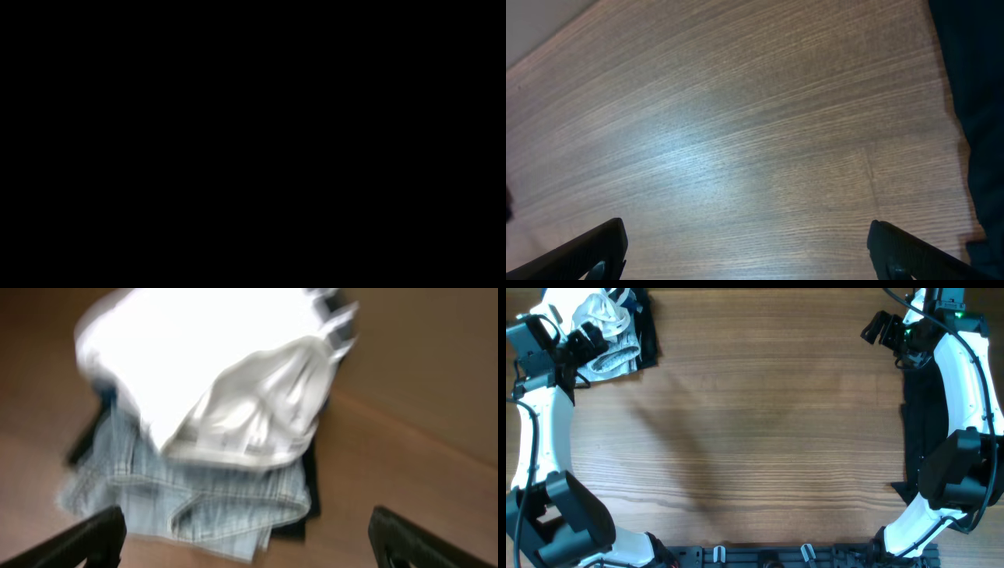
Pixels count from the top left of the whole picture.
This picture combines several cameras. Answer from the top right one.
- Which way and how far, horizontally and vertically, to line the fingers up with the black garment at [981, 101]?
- right: 177 mm and up: 17 mm
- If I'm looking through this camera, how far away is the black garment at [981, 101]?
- roughly 194 mm
